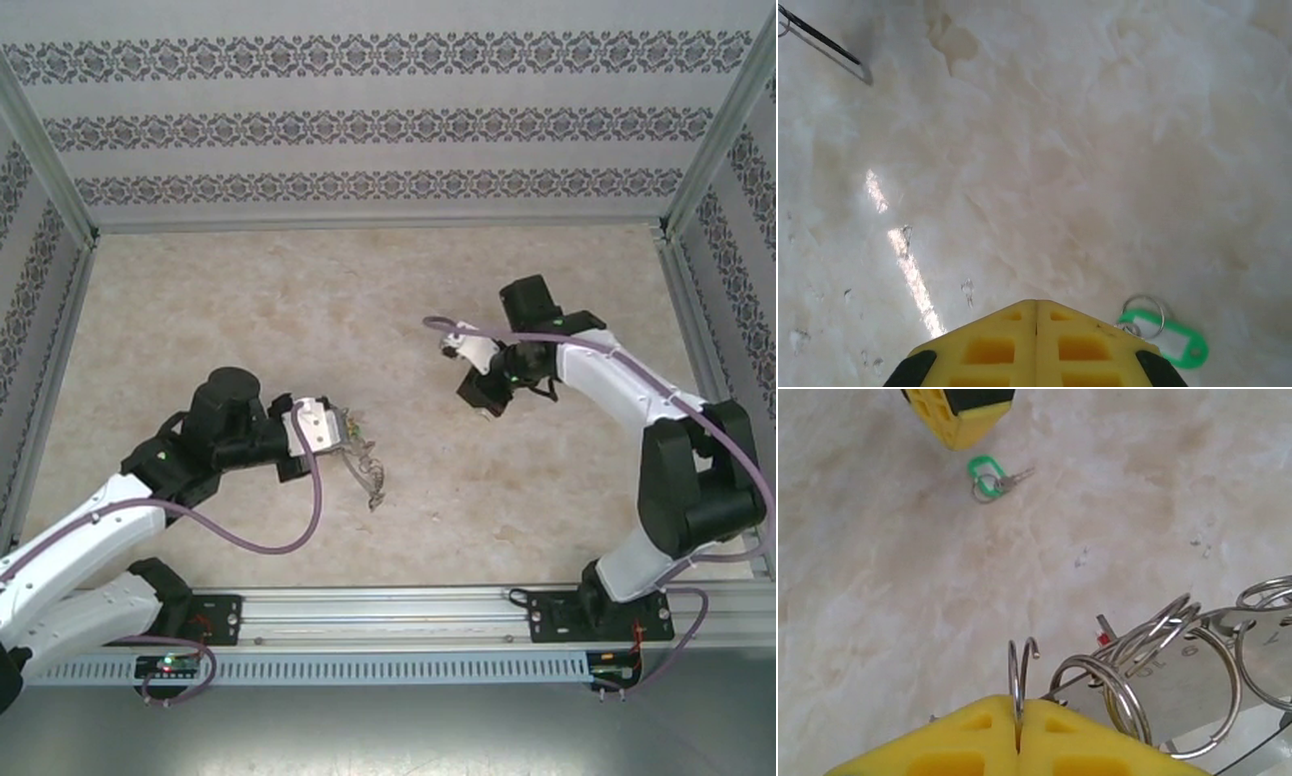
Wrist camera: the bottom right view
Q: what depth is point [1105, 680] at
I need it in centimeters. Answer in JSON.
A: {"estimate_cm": 11.3}
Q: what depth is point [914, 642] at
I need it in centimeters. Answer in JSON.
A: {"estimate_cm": 34.4}
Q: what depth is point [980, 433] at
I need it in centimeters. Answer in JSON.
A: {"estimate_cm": 27.1}
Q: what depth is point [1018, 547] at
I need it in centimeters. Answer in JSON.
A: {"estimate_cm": 35.6}
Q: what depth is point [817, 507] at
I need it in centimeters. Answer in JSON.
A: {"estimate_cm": 44.7}
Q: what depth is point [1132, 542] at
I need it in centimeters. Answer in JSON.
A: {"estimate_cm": 33.1}
